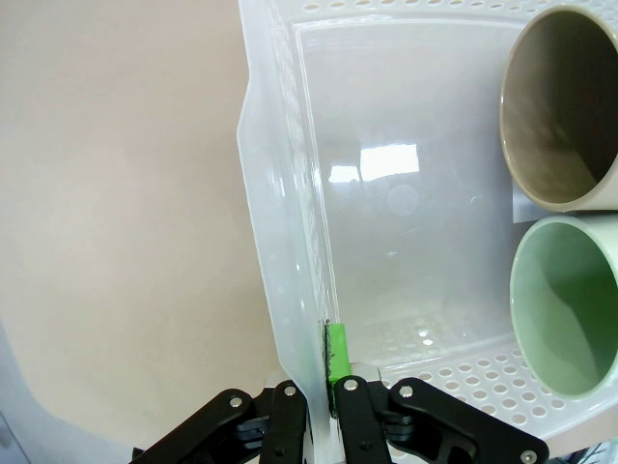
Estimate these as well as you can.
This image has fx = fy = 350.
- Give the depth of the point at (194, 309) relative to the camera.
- Roughly 24.4 centimeters.
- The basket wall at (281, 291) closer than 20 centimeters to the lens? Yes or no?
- Yes
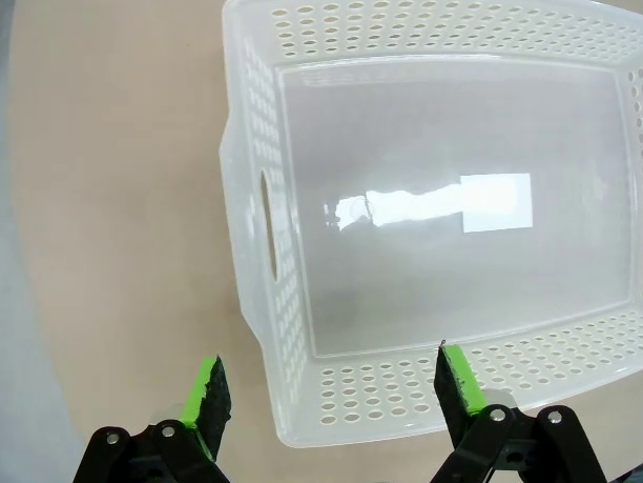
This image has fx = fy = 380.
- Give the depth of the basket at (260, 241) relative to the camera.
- Roughly 16.0 centimeters.
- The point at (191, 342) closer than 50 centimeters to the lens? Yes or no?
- Yes
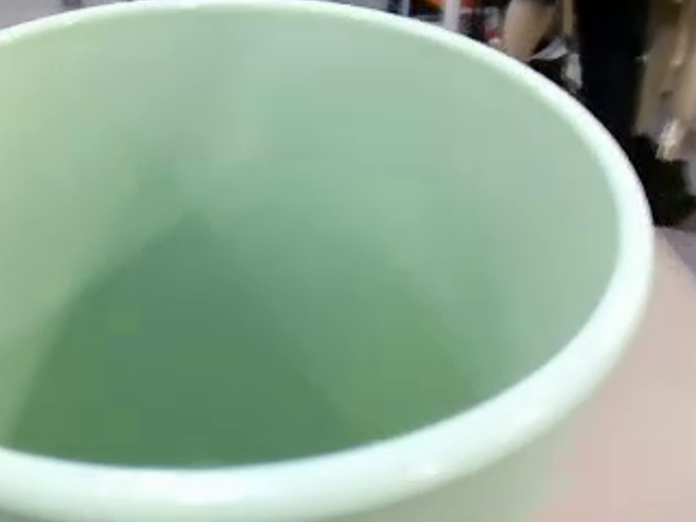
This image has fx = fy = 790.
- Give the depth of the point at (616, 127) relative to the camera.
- Roughly 193.6 centimeters.
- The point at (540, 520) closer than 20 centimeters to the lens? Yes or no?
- No
